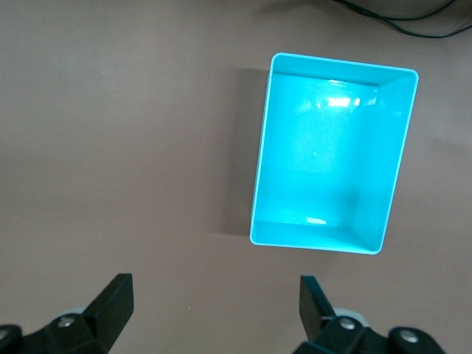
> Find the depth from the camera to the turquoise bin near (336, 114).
Depth: 564mm.
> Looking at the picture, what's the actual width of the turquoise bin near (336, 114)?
The turquoise bin near (336, 114): about 248mm.
